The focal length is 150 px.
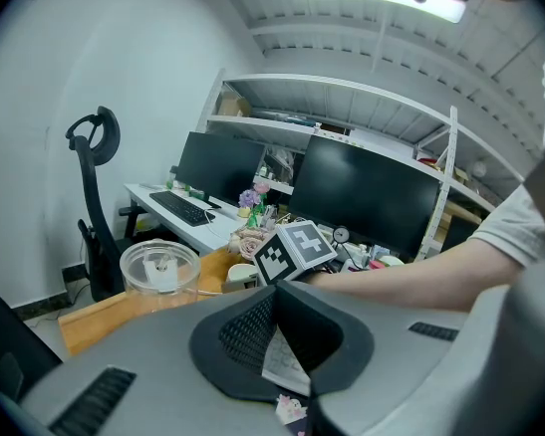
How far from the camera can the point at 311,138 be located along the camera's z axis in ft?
1.95

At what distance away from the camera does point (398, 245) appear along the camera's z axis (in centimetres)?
52.0

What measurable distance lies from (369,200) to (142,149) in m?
1.42

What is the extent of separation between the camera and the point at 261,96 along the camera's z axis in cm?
126.7

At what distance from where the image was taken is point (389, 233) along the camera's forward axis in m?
0.53

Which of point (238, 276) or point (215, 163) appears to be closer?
point (238, 276)

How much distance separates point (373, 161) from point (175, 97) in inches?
55.50

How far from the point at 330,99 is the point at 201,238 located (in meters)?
1.37

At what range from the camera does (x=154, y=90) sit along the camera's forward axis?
0.68 m

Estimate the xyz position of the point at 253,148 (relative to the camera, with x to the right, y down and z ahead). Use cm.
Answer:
(-10.3, -37.2, 75.8)

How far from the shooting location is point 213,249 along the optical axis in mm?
498

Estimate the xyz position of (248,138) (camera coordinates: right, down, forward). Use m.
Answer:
(-0.288, -0.943, 1.645)

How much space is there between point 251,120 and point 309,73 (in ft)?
4.02

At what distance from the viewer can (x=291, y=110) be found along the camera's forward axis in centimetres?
144.2

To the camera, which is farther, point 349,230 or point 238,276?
point 349,230

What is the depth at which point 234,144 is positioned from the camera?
31.02 inches

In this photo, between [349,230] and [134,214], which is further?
[134,214]

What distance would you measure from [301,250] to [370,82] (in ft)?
6.85

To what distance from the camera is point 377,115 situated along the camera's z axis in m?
0.95

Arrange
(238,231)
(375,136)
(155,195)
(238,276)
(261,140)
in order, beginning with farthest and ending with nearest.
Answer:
(375,136) > (261,140) > (155,195) > (238,231) > (238,276)

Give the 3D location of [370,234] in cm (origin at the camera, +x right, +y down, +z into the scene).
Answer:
(40.1, 7.1, 55.5)

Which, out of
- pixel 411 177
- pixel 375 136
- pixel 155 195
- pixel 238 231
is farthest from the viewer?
pixel 375 136

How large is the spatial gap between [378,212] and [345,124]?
4.097 ft
